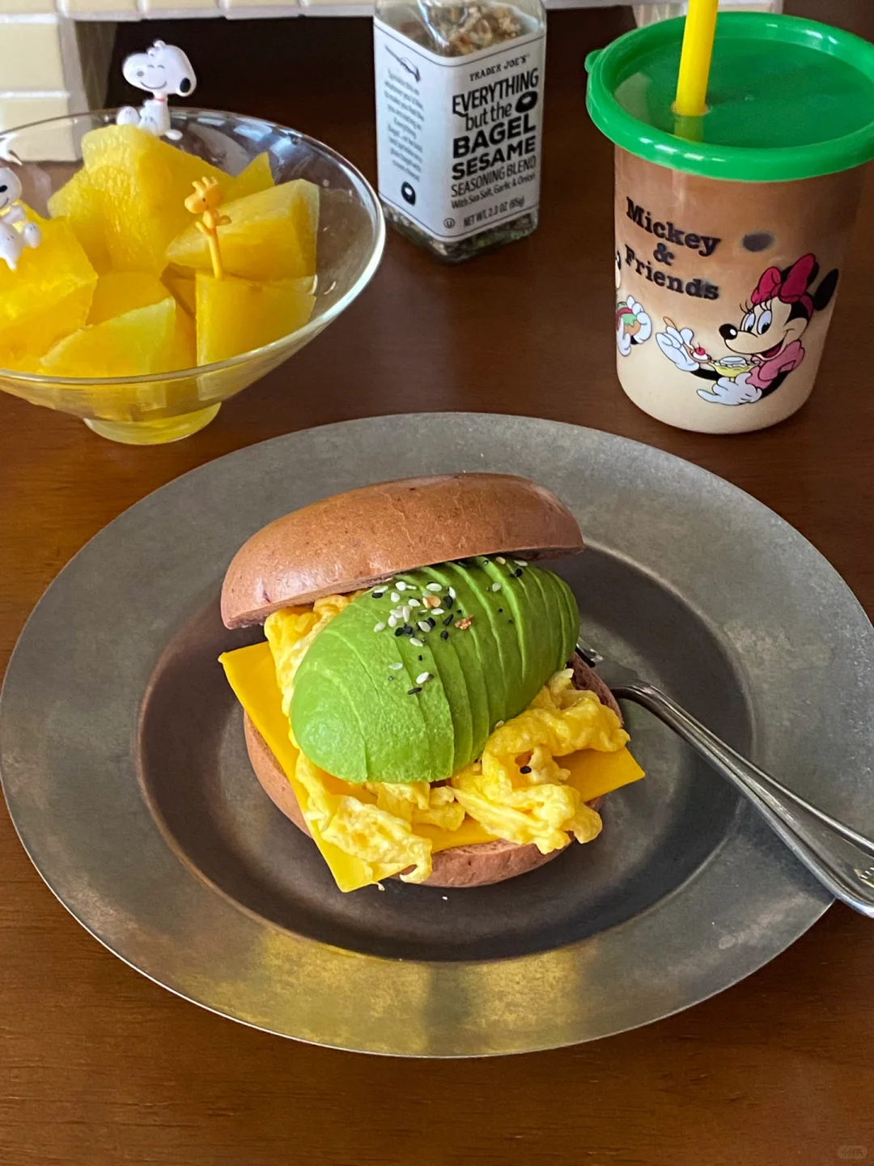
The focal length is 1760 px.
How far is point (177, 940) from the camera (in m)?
0.451
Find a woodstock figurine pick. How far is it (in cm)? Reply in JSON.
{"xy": [210, 219], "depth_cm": 55.7}
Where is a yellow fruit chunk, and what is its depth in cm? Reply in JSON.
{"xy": [260, 236], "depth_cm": 58.5}
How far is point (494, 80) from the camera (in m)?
0.628
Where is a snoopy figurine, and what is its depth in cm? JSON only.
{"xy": [158, 82], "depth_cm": 59.4}
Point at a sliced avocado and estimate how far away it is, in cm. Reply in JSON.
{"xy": [442, 667], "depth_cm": 47.0}
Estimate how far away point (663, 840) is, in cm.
49.6
